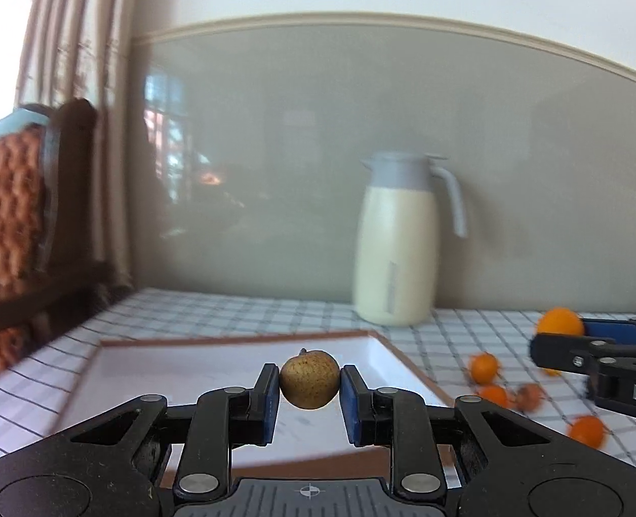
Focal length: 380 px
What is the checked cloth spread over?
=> the table
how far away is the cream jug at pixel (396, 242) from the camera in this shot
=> 56.5 cm.
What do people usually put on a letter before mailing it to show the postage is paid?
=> a stamp
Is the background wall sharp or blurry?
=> Blurry
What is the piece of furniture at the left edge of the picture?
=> It is a chair with a brown tufted back.
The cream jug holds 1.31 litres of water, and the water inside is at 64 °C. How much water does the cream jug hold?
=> 1.31 litres
